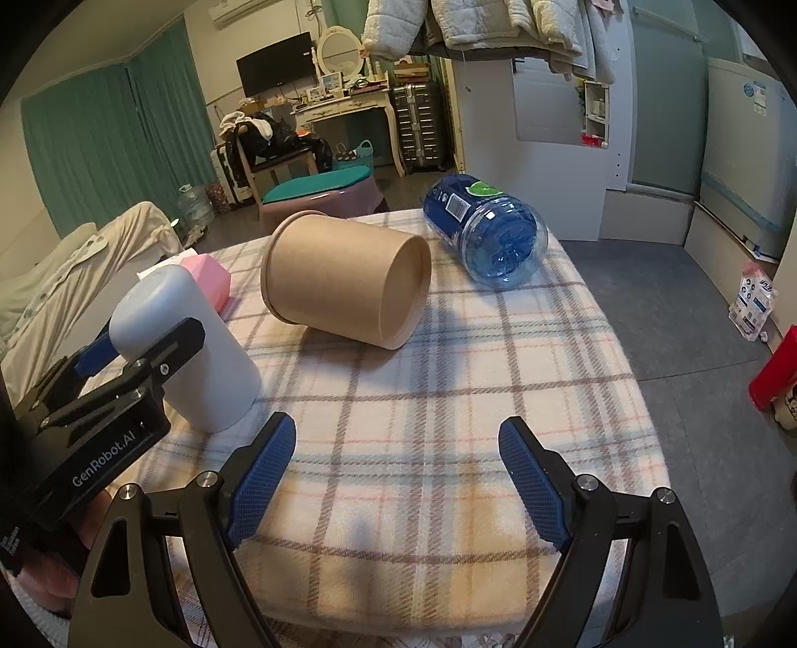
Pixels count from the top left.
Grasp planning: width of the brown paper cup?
7.1 cm
